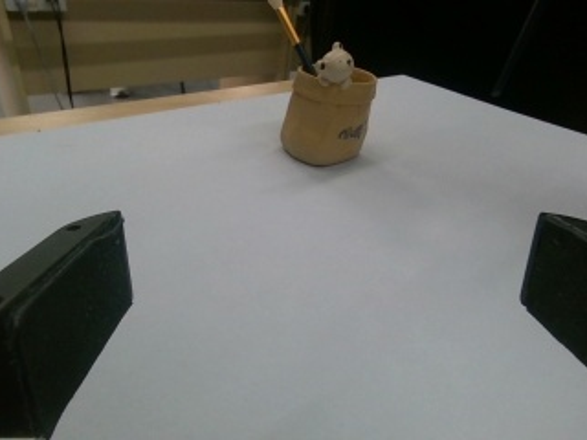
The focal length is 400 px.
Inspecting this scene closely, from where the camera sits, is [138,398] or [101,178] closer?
[138,398]

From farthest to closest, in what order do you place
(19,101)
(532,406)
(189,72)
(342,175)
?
(189,72) > (19,101) > (342,175) > (532,406)

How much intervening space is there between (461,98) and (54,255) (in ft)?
2.214

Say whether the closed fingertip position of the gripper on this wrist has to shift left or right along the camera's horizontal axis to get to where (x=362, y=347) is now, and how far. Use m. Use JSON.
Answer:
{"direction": "right", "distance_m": 0.028}

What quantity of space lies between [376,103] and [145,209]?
39.0cm

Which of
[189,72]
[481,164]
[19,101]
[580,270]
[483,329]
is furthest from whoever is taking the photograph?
[189,72]

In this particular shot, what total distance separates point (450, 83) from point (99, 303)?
121.6cm

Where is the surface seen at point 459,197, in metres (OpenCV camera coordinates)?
(0.149, -0.021, 0.360)

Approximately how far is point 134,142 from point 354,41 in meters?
1.288

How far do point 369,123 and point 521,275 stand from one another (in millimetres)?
277

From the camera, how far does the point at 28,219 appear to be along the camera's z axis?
0.835 ft

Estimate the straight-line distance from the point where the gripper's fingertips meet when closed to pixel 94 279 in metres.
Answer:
0.059

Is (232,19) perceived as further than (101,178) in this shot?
Yes

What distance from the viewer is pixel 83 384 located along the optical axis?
0.170 meters

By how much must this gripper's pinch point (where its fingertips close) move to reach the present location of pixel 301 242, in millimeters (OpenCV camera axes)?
(-2, 14, 162)

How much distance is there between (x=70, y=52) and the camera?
1.365 metres

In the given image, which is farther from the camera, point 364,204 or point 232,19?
point 232,19

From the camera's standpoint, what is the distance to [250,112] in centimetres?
47.4

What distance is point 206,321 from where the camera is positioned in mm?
208

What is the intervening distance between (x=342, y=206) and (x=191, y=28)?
1.571m

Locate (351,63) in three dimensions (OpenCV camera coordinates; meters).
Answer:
(0.047, -0.128, 0.325)

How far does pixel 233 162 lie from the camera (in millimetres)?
361

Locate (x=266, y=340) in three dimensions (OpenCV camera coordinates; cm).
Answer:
(-1.4, 6.2, 20.4)

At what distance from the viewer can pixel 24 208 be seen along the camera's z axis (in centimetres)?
26.3

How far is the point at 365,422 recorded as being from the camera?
0.174 m

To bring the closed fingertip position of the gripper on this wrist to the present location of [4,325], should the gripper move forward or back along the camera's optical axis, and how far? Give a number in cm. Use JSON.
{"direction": "back", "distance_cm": 5.8}

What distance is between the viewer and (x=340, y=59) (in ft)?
1.049
